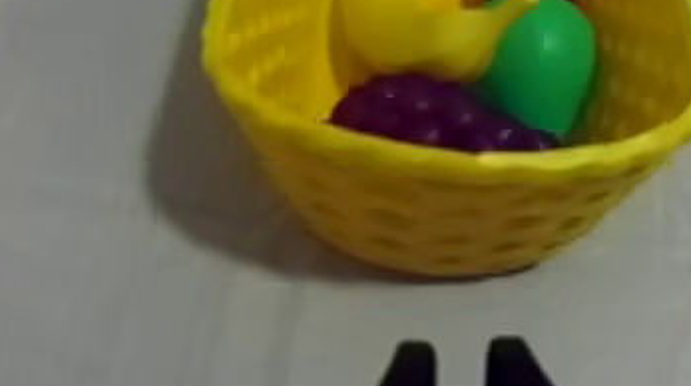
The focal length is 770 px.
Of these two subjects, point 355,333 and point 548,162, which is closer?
point 548,162

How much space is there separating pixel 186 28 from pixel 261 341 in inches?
7.30

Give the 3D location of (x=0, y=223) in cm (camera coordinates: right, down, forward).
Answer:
(-16.9, 1.6, 34.9)

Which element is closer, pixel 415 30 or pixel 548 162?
pixel 548 162

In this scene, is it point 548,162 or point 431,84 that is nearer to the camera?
point 548,162

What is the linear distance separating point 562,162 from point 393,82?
10.2 centimetres

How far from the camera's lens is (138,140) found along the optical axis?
0.366 meters

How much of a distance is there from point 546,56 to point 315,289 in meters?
0.135

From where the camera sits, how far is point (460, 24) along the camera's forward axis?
31.5cm

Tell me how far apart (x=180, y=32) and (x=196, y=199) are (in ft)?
0.358

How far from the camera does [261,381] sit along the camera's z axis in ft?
0.970

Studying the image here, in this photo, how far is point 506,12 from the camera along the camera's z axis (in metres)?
0.311

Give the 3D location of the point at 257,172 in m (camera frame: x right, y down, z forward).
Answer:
(-0.040, -0.009, 0.349)

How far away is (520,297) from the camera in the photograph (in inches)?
11.90

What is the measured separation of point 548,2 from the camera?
314mm

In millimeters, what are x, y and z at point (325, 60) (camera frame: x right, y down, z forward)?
(-10, -61, 356)

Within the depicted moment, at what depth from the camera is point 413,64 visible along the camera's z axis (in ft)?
1.066

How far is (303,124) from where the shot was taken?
0.764 feet

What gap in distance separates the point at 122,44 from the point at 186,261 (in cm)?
14.4

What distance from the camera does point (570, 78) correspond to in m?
0.310

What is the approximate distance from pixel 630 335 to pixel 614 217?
0.055 m
